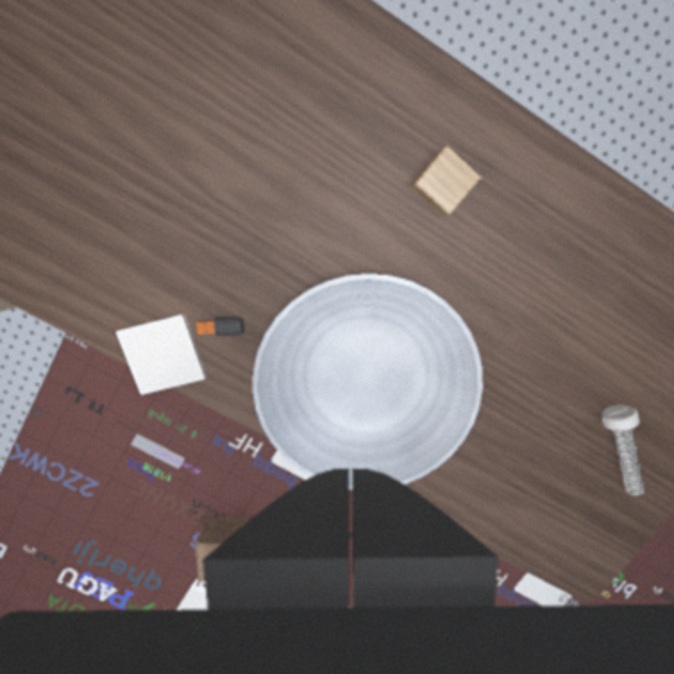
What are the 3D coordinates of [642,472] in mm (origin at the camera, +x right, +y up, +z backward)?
(238, -106, -344)

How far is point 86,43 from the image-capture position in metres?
0.283

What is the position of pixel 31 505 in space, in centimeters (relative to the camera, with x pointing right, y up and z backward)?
(-23.7, -13.2, -36.4)

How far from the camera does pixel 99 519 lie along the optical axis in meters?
0.366

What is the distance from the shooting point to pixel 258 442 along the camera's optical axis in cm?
34.6

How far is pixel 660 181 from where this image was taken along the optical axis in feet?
3.021

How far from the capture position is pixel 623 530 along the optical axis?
35.7 centimetres

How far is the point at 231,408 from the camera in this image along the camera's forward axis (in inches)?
13.36

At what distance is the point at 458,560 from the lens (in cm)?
9.2

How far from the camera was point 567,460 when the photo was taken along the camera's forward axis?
34.3 cm
